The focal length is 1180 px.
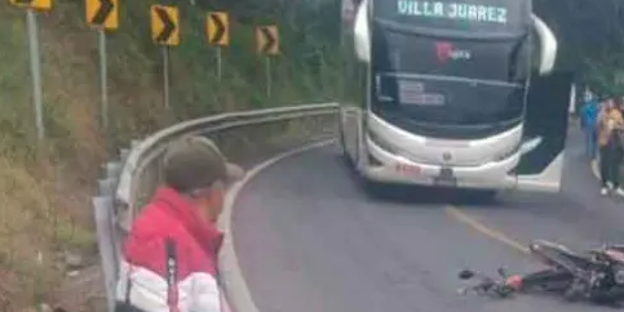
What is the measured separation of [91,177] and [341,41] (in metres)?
7.37

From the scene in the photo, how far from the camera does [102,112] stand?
45.0ft

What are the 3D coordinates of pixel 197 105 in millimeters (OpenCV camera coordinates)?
(-1881, -842, 20101)

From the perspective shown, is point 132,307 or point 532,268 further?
point 532,268

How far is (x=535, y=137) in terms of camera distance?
15383mm

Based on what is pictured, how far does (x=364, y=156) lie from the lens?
15.5 m

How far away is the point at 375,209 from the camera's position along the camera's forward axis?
14896 millimetres

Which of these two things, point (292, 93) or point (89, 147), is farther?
point (292, 93)

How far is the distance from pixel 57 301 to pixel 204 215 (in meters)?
4.35

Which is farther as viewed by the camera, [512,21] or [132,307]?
[512,21]

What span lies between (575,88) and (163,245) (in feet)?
45.3

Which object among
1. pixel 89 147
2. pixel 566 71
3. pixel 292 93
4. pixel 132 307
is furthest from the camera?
pixel 292 93

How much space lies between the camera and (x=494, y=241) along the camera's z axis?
12.1 m

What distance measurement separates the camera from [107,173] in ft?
32.3

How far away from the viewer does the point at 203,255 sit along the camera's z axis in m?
3.37

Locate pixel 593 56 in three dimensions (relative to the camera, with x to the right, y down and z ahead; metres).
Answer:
(3.85, -1.39, 15.97)

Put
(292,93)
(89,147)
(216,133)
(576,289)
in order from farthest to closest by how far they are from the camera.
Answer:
(292,93) > (216,133) > (89,147) > (576,289)

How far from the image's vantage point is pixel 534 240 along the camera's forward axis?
11913 millimetres

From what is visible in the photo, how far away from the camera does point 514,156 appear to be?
15.0m

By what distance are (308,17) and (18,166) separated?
11212mm

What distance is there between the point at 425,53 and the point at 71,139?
461 cm

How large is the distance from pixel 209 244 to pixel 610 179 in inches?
576

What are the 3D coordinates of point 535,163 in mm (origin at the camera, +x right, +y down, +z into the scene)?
(2939, 89, 15420)
